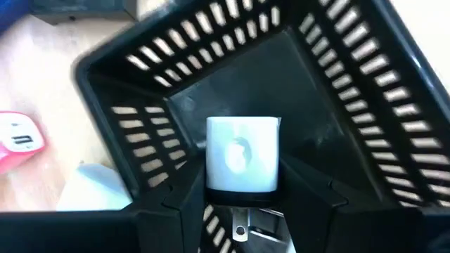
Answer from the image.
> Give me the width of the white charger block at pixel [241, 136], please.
~1.1 inches.
